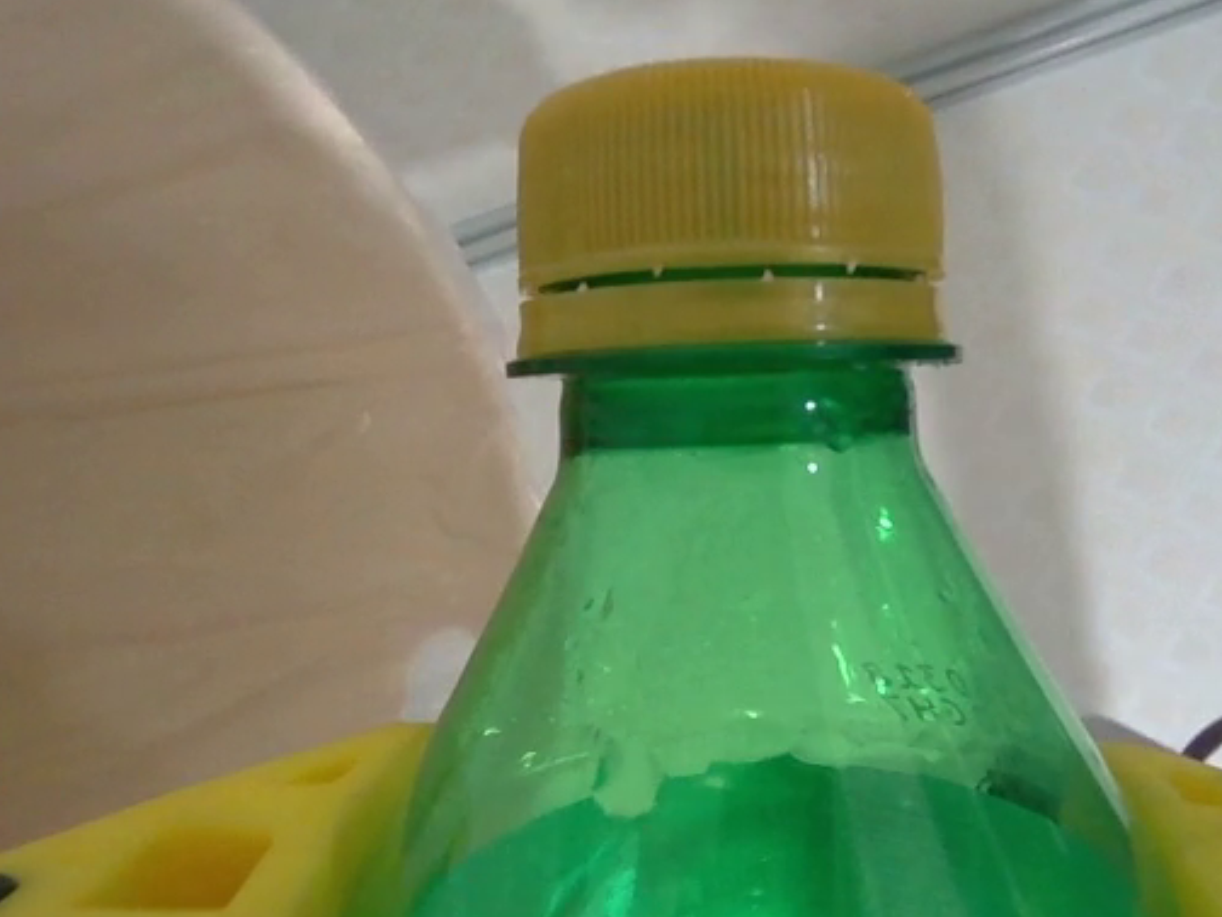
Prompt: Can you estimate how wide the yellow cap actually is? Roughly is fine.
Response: 21 mm

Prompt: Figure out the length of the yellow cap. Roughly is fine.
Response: 34 mm

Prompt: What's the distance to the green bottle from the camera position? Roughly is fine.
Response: 60 mm

